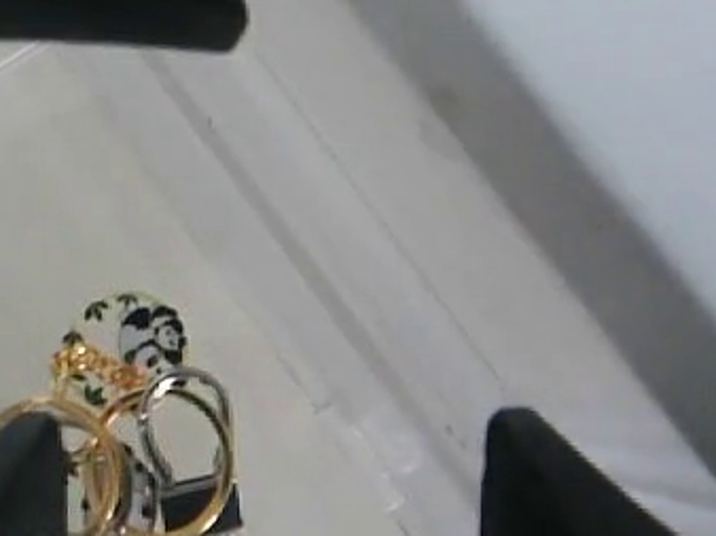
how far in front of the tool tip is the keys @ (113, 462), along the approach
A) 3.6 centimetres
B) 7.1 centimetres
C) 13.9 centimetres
B)
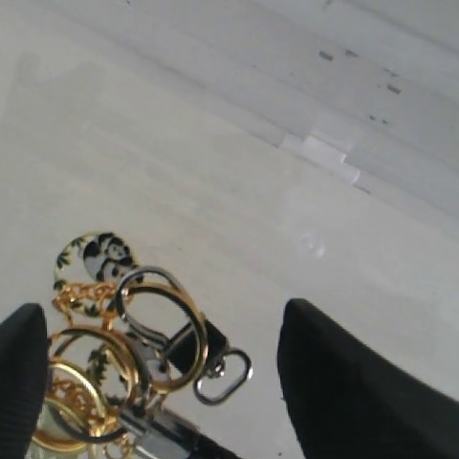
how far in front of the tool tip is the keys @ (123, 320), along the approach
0.9 centimetres
